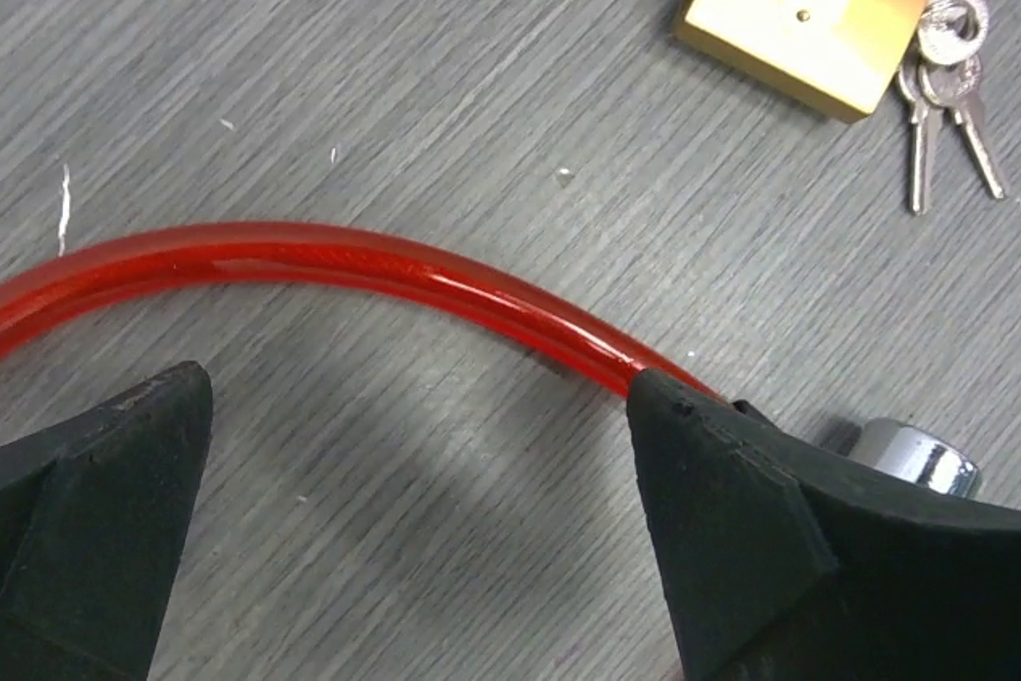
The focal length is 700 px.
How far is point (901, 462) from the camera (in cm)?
14.9
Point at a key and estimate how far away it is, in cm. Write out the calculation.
Position in the image: (925, 116)
Opposite edges: (914, 51), (929, 189)
Apparent span = sqrt((929 - 914)^2 + (189 - 51)^2) = 139 px
Actual span: about 3.5 cm
Distance = focal length * actual span / apparent span = 700 * 3.5 / 139 = 17.6 cm
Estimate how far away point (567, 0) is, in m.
0.167
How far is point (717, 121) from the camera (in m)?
0.169
